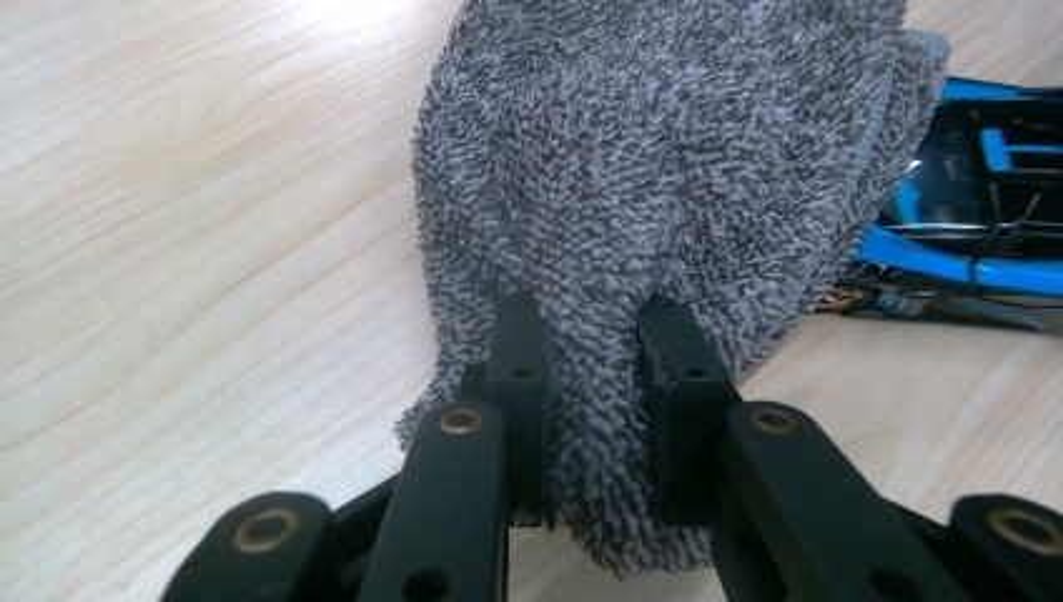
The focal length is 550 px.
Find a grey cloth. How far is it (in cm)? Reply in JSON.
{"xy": [665, 144], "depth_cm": 11.6}
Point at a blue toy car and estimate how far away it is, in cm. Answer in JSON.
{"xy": [958, 259], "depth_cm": 12.8}
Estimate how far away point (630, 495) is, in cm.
8.2
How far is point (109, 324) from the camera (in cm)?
13.1
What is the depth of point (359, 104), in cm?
15.7
